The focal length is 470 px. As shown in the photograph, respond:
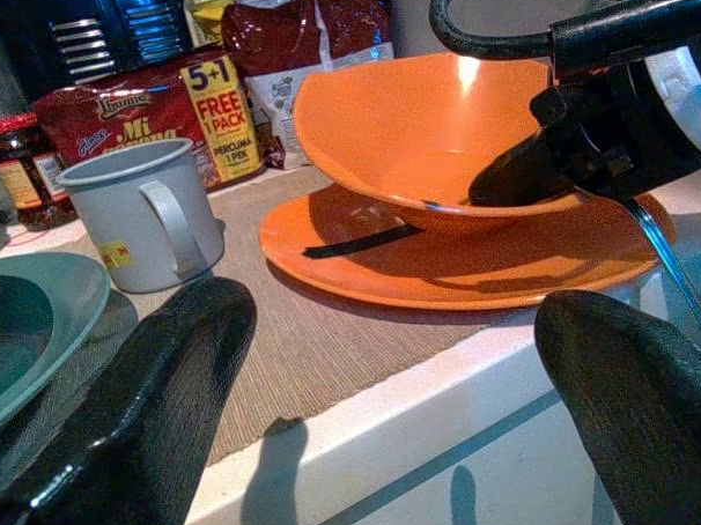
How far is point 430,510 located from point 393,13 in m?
0.463

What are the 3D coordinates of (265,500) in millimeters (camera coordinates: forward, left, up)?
(162, 29, -82)

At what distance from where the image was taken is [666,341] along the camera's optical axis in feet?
0.225

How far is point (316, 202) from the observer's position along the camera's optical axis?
1.097 ft

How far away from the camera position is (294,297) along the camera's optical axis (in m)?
0.260

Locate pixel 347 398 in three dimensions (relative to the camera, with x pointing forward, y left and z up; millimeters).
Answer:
(187, 1, -54)

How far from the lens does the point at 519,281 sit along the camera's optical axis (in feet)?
0.725

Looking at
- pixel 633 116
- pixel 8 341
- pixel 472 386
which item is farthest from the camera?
pixel 8 341

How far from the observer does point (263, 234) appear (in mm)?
291

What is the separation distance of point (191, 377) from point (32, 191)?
489 mm

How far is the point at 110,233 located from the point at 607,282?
0.867 feet

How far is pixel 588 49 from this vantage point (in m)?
0.110

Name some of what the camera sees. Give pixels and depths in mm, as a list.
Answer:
- orange bowl (444,126): 331 mm

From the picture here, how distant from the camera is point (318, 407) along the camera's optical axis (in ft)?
0.607

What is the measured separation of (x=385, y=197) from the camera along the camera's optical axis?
0.204 metres

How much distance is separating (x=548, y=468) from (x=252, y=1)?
1.540ft

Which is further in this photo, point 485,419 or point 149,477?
point 485,419

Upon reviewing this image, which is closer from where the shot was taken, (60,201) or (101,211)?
(101,211)
